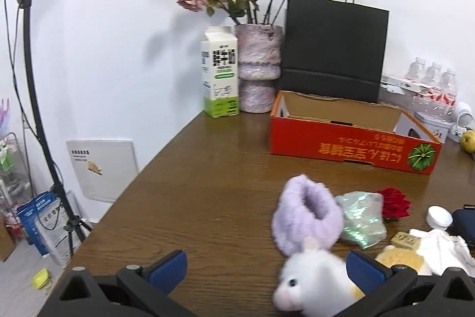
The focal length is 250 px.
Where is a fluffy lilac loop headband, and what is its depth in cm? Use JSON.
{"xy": [307, 216], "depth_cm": 22.9}
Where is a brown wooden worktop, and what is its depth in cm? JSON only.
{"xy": [208, 180], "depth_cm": 36.9}
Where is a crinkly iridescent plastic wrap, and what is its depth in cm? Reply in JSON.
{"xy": [362, 221], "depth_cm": 24.2}
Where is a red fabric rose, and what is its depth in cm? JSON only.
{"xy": [395, 202], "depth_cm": 29.3}
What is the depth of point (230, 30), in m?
0.53
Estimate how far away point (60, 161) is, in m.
0.95
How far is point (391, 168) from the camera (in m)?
0.43
